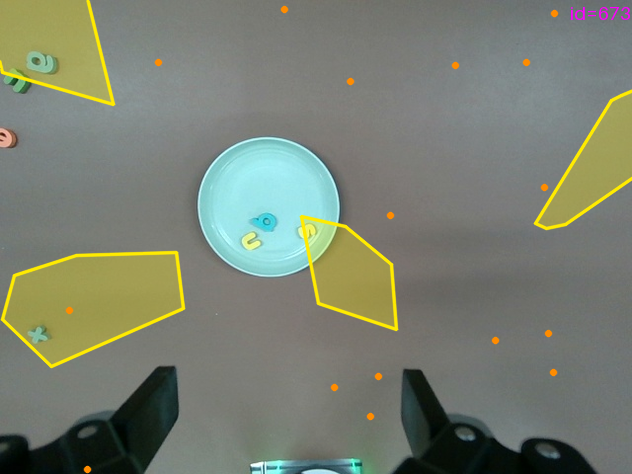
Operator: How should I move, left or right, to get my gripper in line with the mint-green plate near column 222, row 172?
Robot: left
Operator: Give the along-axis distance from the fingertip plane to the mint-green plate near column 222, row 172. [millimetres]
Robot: about 388 mm
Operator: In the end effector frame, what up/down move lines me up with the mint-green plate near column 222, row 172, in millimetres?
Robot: 109 mm up
